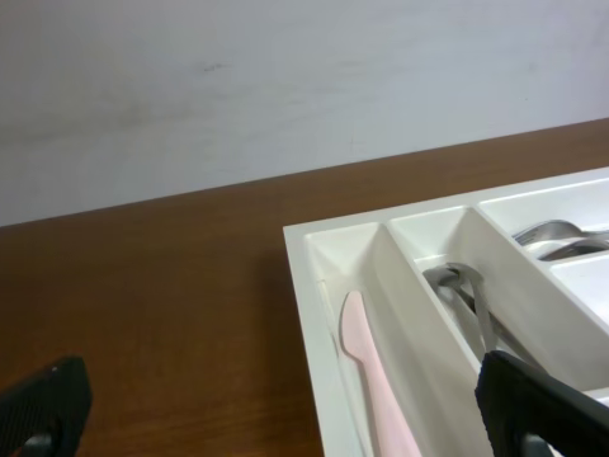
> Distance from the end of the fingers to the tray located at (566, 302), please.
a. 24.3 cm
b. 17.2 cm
a
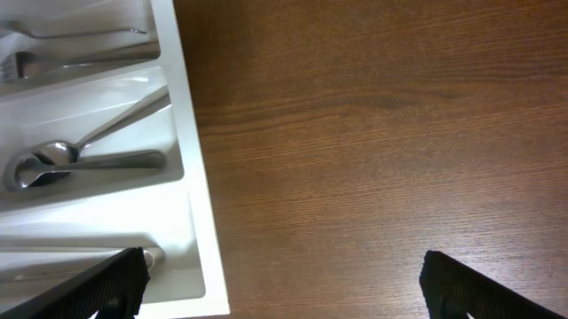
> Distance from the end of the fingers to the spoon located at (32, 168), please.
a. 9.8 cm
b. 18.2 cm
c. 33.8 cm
c
